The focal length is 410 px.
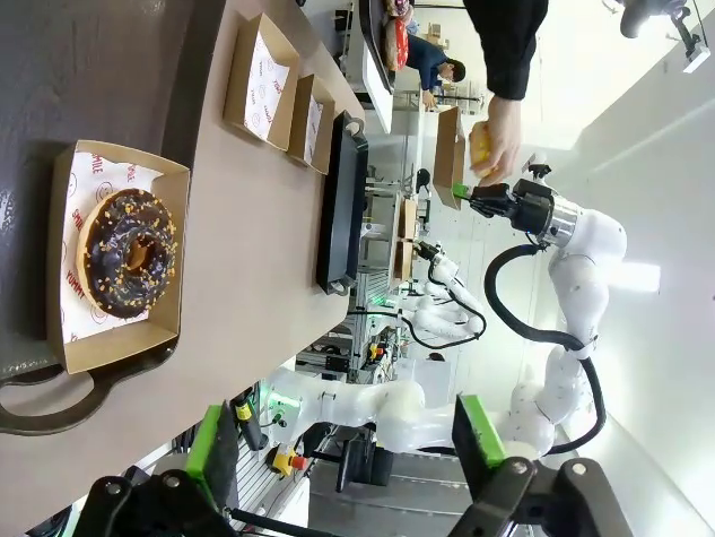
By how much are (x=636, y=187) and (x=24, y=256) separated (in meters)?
3.480

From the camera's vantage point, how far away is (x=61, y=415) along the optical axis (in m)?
0.198

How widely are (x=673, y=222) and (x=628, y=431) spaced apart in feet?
4.766

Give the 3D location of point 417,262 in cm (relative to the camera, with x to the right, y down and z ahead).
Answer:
(47.1, -4.5, 319.7)

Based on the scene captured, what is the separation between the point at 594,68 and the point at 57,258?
17.046 ft

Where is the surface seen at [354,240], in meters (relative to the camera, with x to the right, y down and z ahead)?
(-0.009, -0.074, 1.063)

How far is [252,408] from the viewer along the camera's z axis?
2.730ft

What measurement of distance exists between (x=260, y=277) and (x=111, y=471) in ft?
1.106

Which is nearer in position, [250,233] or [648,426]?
[250,233]

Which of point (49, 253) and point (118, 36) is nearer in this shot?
point (49, 253)

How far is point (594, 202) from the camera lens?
3383 mm

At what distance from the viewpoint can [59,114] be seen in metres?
0.203

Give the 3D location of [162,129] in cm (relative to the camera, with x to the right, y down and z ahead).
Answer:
(-17.0, -12.2, 31.5)

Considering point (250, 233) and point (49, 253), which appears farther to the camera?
point (250, 233)

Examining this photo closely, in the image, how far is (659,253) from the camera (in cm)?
227.2

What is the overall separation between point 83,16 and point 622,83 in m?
4.486

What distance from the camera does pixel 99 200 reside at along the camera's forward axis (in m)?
0.251

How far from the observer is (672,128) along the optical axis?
2.117 meters

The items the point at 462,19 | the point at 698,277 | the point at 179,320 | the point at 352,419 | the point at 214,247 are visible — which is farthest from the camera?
the point at 462,19

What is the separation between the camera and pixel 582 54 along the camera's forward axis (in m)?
3.918

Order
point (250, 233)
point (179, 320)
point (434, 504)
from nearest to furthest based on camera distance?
point (179, 320), point (250, 233), point (434, 504)

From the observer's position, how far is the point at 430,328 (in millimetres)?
2841

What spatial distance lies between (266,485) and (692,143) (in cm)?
292.4
